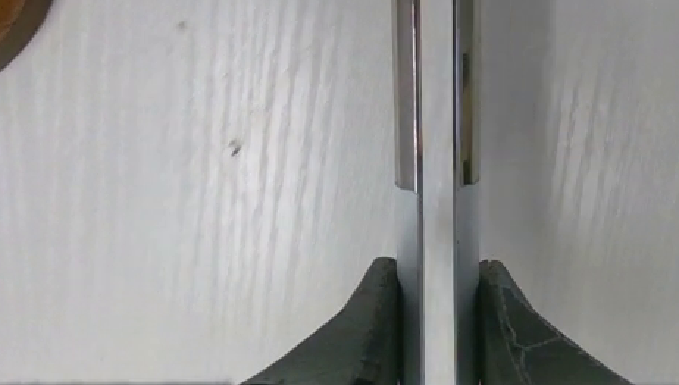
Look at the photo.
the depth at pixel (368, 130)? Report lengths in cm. About 17.2 centimetres
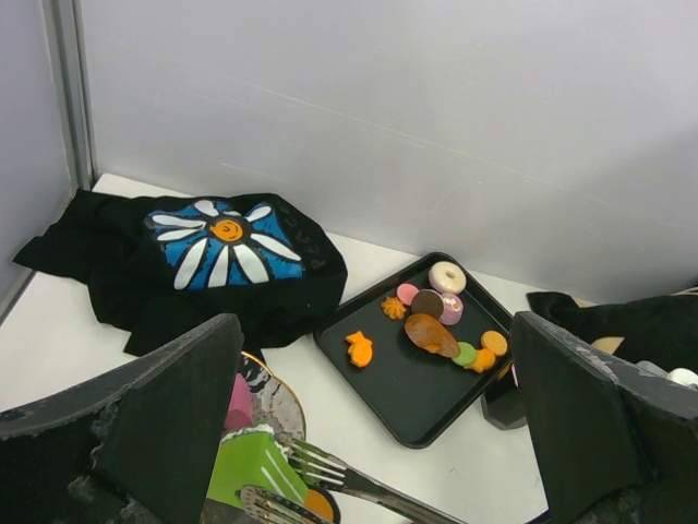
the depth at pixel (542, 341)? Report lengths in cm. About 11.9 centimetres
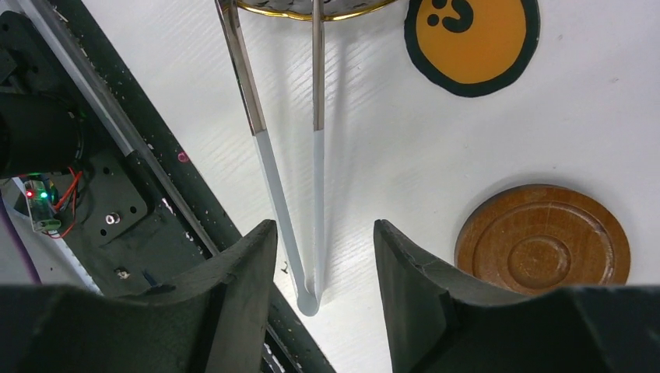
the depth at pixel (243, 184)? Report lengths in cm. About 27.3 centimetres
